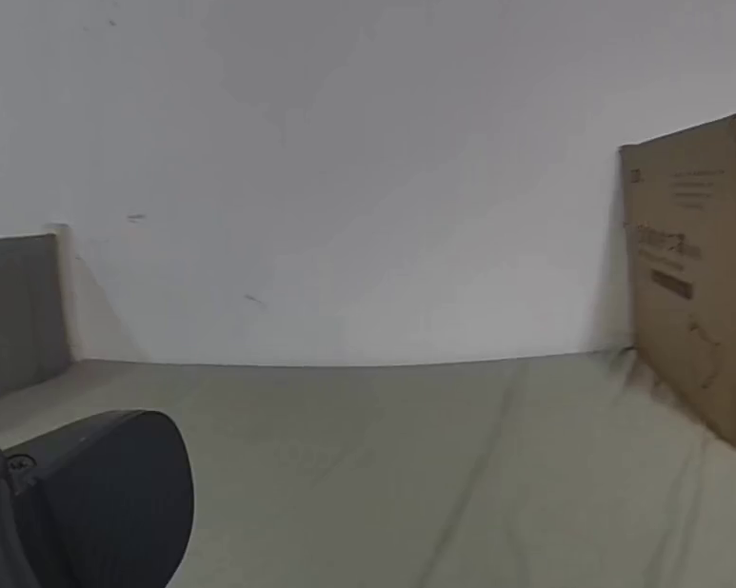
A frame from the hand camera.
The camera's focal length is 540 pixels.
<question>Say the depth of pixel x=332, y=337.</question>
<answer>136.6cm.</answer>
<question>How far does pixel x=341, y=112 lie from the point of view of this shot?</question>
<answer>126.3cm.</answer>
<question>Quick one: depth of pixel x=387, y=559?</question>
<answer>58.4cm.</answer>
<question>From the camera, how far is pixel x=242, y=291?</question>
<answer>138.7cm.</answer>
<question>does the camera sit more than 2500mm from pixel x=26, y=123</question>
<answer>No.</answer>
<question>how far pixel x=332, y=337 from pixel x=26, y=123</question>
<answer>114.0cm.</answer>
